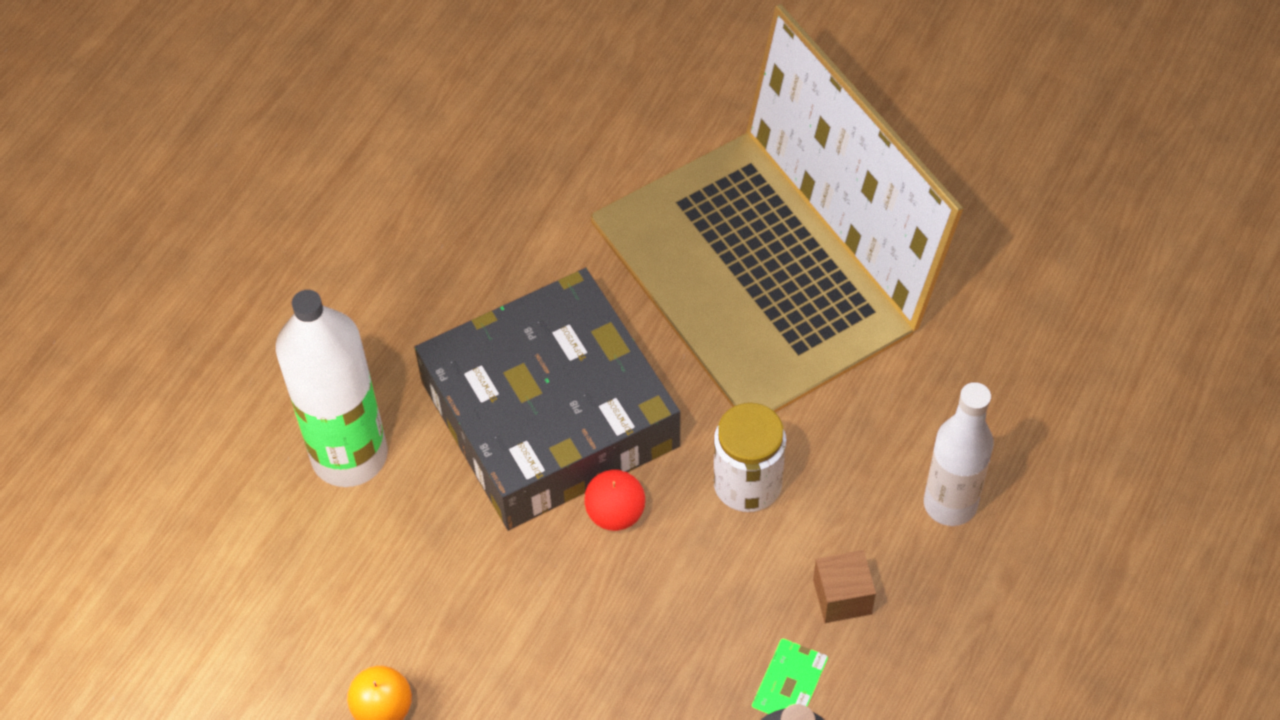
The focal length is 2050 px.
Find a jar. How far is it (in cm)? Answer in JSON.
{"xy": [749, 457], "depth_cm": 218.5}
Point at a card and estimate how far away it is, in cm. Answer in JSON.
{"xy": [789, 677], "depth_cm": 217.9}
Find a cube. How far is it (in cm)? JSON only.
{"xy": [844, 586], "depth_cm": 217.7}
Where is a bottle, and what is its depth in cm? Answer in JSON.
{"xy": [331, 392], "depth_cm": 214.1}
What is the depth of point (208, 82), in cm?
262.9
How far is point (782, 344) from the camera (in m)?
2.388
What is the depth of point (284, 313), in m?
2.438
